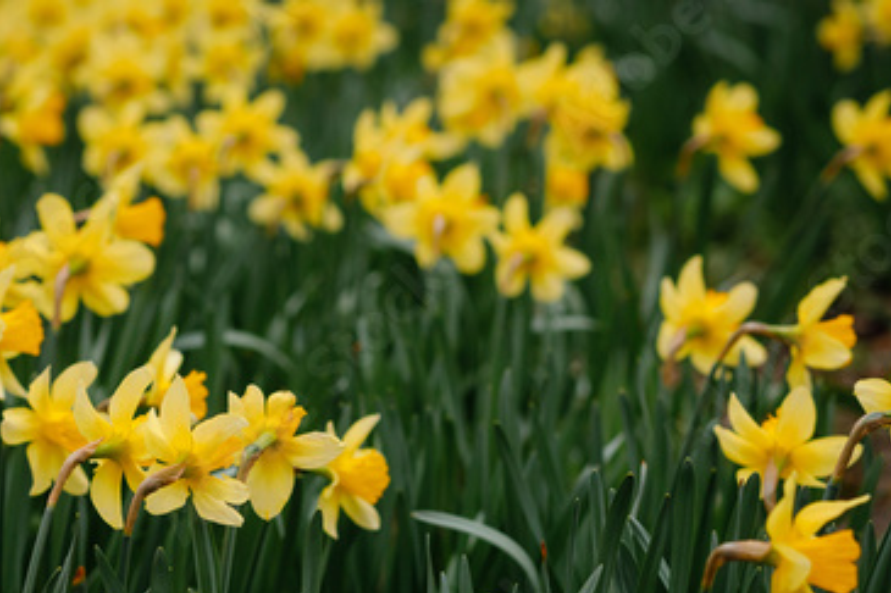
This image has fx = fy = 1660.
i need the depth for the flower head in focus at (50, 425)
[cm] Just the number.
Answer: 92.8
